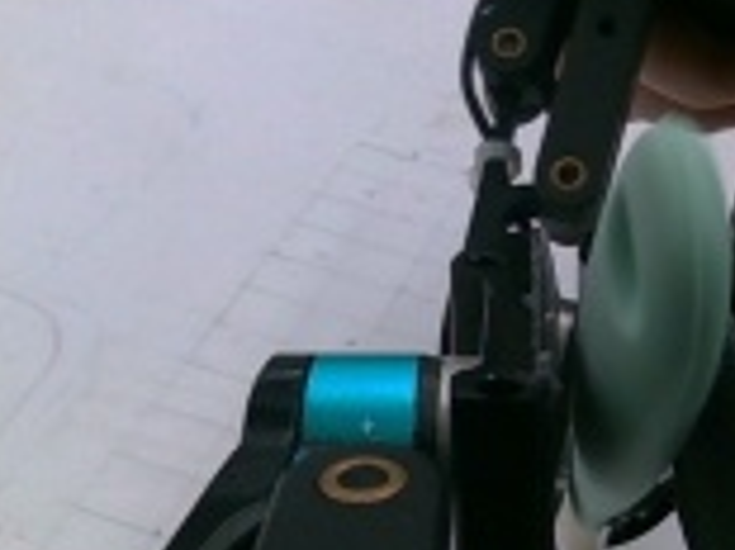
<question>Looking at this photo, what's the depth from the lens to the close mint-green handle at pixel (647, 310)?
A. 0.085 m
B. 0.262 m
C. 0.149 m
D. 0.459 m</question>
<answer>A. 0.085 m</answer>
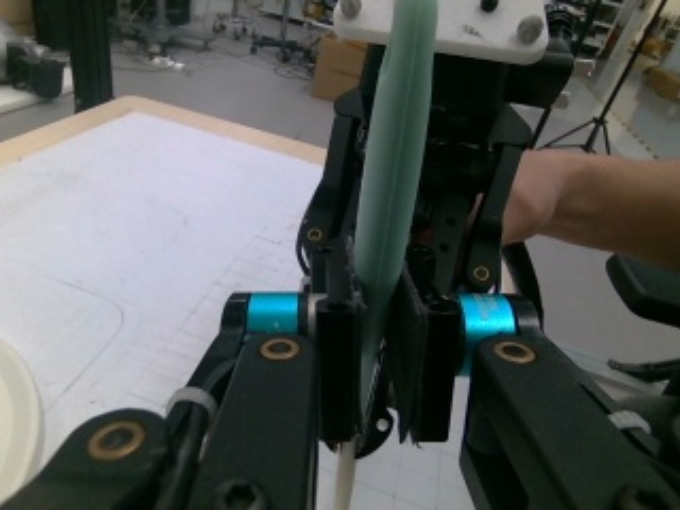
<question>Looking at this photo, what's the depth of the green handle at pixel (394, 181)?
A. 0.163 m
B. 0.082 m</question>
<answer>B. 0.082 m</answer>
